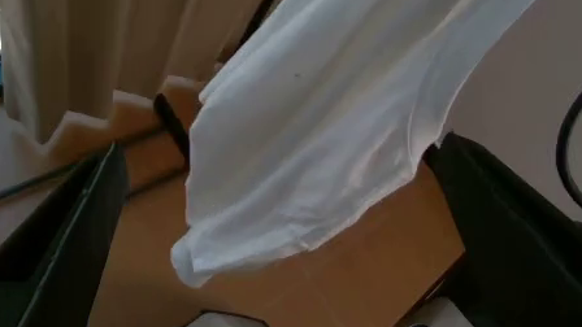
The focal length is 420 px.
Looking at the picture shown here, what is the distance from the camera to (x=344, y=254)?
153.0 centimetres

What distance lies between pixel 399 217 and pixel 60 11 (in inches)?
54.40

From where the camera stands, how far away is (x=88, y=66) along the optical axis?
1004 millimetres

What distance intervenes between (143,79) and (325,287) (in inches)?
35.35

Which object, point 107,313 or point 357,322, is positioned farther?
point 357,322

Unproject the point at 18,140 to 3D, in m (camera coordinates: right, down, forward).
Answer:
(-0.786, -0.066, 1.150)

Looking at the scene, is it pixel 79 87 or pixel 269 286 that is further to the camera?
pixel 269 286

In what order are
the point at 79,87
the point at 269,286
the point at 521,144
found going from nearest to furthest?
1. the point at 79,87
2. the point at 269,286
3. the point at 521,144

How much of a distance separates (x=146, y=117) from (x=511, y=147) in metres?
1.329

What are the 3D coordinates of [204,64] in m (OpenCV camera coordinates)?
(-0.289, -0.330, 1.391)

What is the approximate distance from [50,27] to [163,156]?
58.9cm

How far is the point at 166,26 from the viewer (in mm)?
1067

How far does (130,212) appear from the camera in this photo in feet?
4.004

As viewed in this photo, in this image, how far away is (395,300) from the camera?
155.1 centimetres

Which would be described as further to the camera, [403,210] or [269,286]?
[403,210]

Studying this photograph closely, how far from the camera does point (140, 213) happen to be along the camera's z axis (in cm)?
123.9

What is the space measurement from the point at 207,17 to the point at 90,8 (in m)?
0.413

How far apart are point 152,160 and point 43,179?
1.063 ft

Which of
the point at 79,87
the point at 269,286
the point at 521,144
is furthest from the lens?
the point at 521,144

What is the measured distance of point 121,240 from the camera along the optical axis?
1172mm

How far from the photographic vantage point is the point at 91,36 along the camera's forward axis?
3.005 ft

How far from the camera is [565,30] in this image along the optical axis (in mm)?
1385

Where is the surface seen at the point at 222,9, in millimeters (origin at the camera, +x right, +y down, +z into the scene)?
(-195, -435, 1190)
